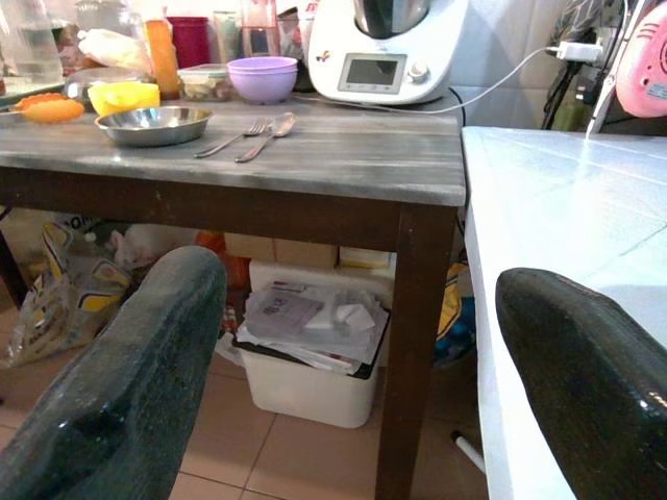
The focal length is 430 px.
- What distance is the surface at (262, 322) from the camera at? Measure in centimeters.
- ~94.2 cm
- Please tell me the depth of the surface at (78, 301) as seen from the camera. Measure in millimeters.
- ~1117 mm
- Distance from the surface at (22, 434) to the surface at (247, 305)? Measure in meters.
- ~0.985 m
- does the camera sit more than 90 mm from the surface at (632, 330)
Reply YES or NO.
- NO
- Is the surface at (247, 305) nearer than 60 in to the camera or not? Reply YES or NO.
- YES
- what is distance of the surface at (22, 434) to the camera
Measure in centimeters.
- ~5.4 cm
